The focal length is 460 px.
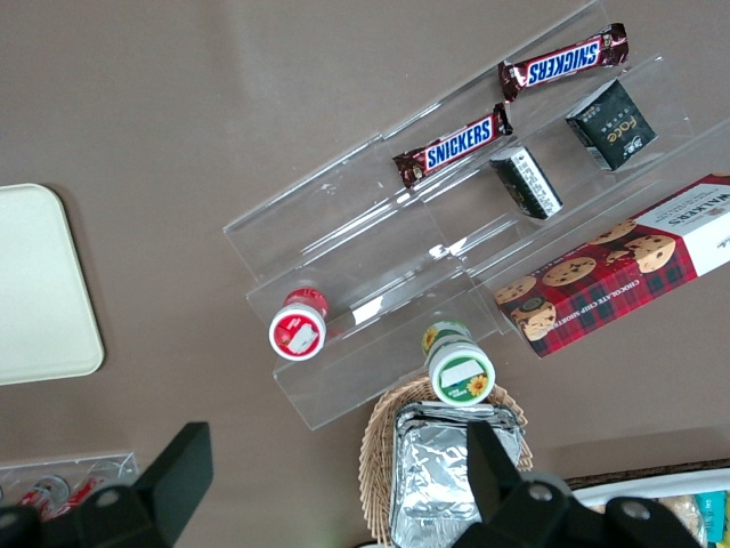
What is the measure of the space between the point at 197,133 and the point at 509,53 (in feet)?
1.220

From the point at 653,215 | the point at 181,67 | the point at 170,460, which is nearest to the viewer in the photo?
the point at 170,460

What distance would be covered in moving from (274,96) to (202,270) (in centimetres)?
23.0

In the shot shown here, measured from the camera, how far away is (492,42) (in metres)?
0.519

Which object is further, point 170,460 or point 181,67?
point 181,67

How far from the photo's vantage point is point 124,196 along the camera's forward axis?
54.8 cm

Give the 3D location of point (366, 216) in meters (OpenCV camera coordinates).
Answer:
(-0.007, -0.067, 0.556)

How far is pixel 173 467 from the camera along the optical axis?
0.117 meters

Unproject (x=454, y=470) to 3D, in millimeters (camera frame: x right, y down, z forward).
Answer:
(102, 247, 560)

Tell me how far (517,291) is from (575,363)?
208 millimetres

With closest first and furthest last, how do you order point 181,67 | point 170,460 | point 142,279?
point 170,460
point 181,67
point 142,279

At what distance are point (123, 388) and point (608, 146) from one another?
0.652 m

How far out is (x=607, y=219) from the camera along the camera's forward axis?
55.8 centimetres

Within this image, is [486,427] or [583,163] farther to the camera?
[583,163]

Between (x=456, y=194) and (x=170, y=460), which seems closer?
(x=170, y=460)

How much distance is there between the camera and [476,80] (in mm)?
526

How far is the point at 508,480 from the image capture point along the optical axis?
10.8cm

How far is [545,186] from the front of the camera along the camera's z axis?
430 mm

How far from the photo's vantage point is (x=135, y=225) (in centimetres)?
55.7

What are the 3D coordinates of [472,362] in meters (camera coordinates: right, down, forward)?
(0.077, 0.070, 0.344)

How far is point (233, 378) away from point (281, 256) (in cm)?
18.4

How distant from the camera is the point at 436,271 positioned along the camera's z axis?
0.567 m

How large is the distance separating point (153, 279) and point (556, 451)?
0.595 m
